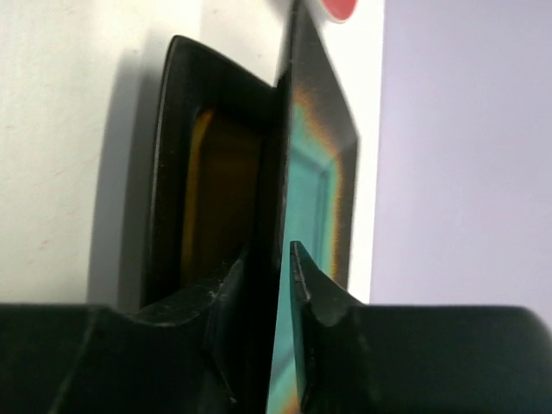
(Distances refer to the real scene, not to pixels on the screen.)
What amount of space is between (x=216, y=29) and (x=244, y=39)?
0.03m

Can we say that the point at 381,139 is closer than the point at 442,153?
No

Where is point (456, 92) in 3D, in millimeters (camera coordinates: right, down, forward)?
(289, -187, 561)

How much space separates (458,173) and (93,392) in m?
0.61

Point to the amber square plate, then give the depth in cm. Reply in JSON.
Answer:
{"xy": [220, 191], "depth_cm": 16.0}

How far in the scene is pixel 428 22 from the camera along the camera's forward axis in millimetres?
583

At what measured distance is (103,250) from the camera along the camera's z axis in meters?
0.12

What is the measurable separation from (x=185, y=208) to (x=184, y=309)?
0.200 feet

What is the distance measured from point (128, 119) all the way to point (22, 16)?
4.2 centimetres

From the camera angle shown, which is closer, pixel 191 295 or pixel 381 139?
pixel 191 295

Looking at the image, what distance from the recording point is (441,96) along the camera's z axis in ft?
1.87

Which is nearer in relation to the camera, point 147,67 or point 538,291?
point 147,67

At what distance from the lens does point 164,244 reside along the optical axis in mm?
119

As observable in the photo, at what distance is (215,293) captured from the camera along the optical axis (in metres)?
0.09

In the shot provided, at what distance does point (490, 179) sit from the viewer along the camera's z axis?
53.6cm

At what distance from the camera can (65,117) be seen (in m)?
0.11

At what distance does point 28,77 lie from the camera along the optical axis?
0.320 ft

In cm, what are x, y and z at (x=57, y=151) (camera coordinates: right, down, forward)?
(-7.1, -1.7, 10.6)
